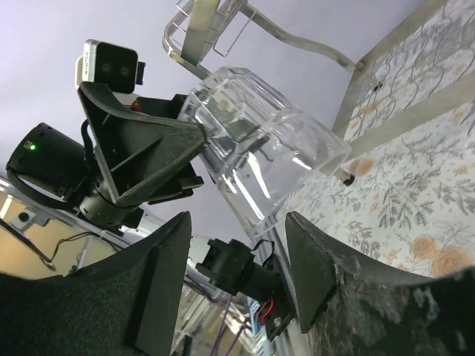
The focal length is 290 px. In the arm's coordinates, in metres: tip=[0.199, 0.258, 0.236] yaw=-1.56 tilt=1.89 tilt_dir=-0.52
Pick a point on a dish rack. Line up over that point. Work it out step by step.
Dish rack: pixel (200, 20)
Where the gripper would land: right of the picture
Gap right in the picture ≈ 0.107 m (measured in the arm's xy plane; from this camera angle, the point appears left of the landing spot)
Gap up in the picture ≈ 0.277 m
Picture right, in the arm's axes = (cos(yaw), sin(yaw)) = (cos(-1.56), sin(-1.56)) = (0.011, -1.000)
Picture up, in the arm's axes = (-sin(yaw), cos(yaw)) = (1.000, 0.011)
Move = gap right * picture right + gap up * picture up = 0.107 * (0.011, -1.000) + 0.277 * (1.000, 0.011) = (0.278, -0.104) m
Goal = tip + move = (0.199, 0.258) + (0.278, -0.104) = (0.477, 0.154) m
Length of the move = sqrt(0.278^2 + (-0.104)^2) = 0.297 m
Lined up before moving (within 0.02 m)? 0.297 >= 0.02, so no
